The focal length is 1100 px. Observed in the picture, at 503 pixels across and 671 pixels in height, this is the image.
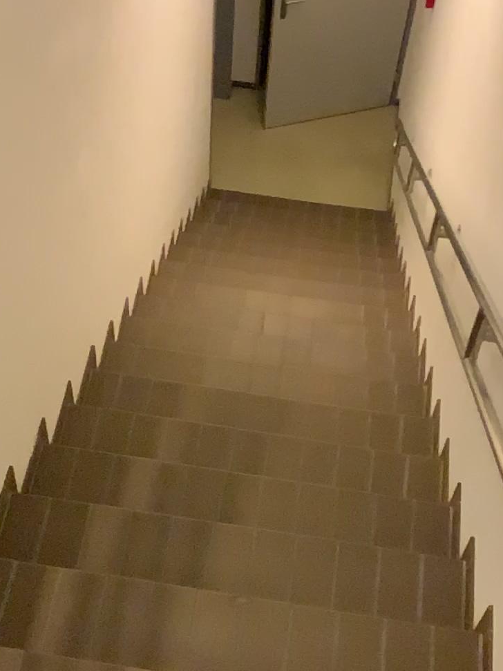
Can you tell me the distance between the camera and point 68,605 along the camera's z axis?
238 cm

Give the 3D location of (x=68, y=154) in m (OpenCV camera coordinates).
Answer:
(-0.49, -0.48, 3.00)

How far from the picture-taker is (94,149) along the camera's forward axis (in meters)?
3.36

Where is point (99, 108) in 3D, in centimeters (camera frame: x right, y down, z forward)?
(-45, -67, 334)

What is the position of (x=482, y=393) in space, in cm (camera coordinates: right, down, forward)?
(60, 15, 286)

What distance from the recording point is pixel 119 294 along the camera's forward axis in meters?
4.18

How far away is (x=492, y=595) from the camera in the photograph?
7.84 feet

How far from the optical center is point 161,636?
233 centimetres

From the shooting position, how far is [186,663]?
7.40ft

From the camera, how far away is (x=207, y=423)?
3473mm

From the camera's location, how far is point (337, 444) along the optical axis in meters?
3.46

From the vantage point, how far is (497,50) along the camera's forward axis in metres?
3.46
